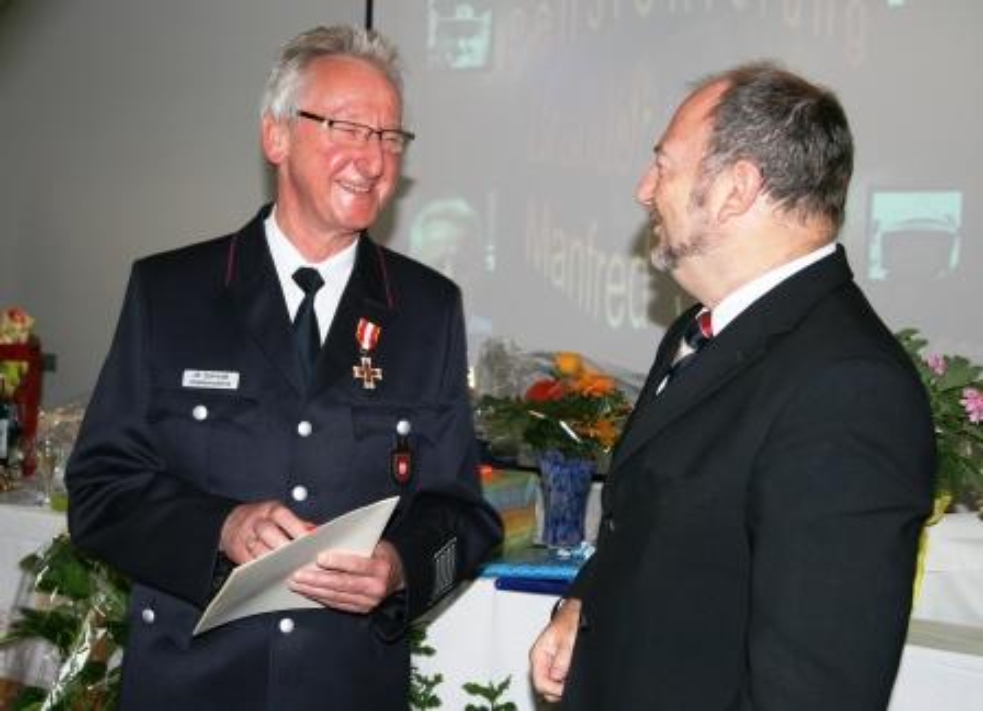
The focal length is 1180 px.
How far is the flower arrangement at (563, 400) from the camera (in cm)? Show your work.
Edges: (475, 404), (630, 404)
True size ≈ 35.2 cm
Apparent size = 630 − 475 = 155 px
Distance = focal length × true size ÷ apparent size = 1180 × 35.2 ÷ 155 = 268.0 cm
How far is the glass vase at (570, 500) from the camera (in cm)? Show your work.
Edges: (559, 451), (559, 549)
True size ≈ 22.2 cm
Apparent size = 549 − 451 = 98 px
Distance = focal length × true size ÷ apparent size = 1180 × 22.2 ÷ 98 = 267.3 cm
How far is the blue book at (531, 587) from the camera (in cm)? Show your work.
Edges: (494, 581), (568, 588)
True size ≈ 15.3 cm
Apparent size = √((568 − 494)² + (588 − 581)²) = 74 px
Distance = focal length × true size ÷ apparent size = 1180 × 15.3 ÷ 74 = 244.0 cm
